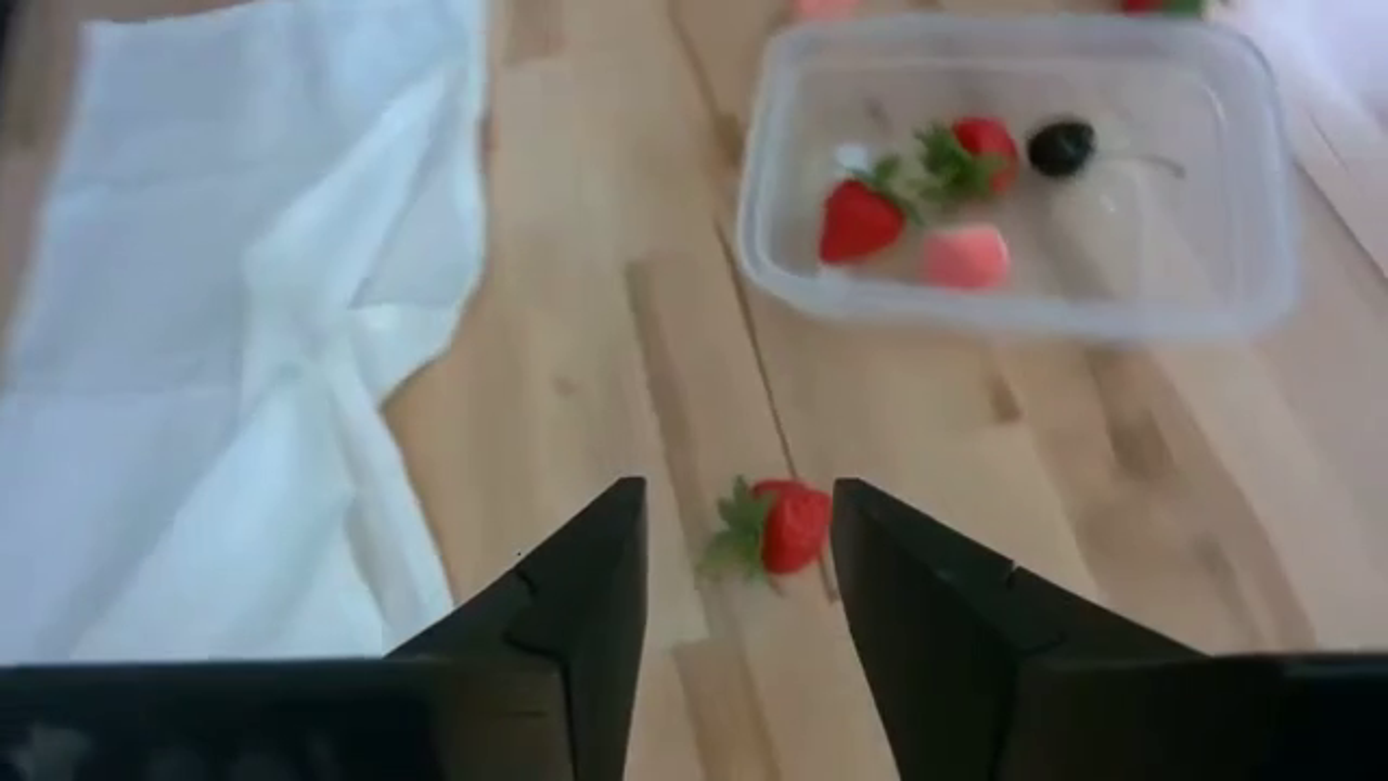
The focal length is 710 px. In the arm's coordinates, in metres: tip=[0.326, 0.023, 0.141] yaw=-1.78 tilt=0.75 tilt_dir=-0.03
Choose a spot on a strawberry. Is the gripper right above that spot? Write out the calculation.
Strawberry: pixel (784, 523)
Where the gripper would land: (792, 599)
Gap right in the picture: about -0.001 m
Gap up in the picture: about 0.021 m
Picture right, in the arm's axes = (cos(yaw), sin(yaw)) = (cos(-1.78), sin(-1.78)) = (-0.208, -0.978)
Picture up, in the arm's axes = (-sin(yaw), cos(yaw)) = (0.978, -0.208)
Move = gap right * picture right + gap up * picture up = -0.001 * (-0.208, -0.978) + 0.021 * (0.978, -0.208) = (0.021, -0.003) m
New position = tip + move = (0.326, 0.023) + (0.021, -0.003) = (0.347, 0.020) m
Length of the move = sqrt(0.021^2 + (-0.003)^2) = 0.021 m
Lined up (within 0.02 m)? 0.021 >= 0.02, so no
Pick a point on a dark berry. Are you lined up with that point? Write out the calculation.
Dark berry: pixel (1061, 148)
Where the gripper would land: (792, 599)
Gap right in the picture: about 0.112 m
Gap up in the picture: about 0.166 m
Picture right, in the arm's axes = (cos(yaw), sin(yaw)) = (cos(-1.78), sin(-1.78)) = (-0.208, -0.978)
Picture up, in the arm's axes = (-sin(yaw), cos(yaw)) = (0.978, -0.208)
Move = gap right * picture right + gap up * picture up = 0.112 * (-0.208, -0.978) + 0.166 * (0.978, -0.208) = (0.139, -0.144) m
New position = tip + move = (0.326, 0.023) + (0.139, -0.144) = (0.465, -0.121) m
Length of the move = sqrt(0.139^2 + (-0.144)^2) = 0.200 m
Lined up (within 0.02 m)? 0.200 >= 0.02, so no
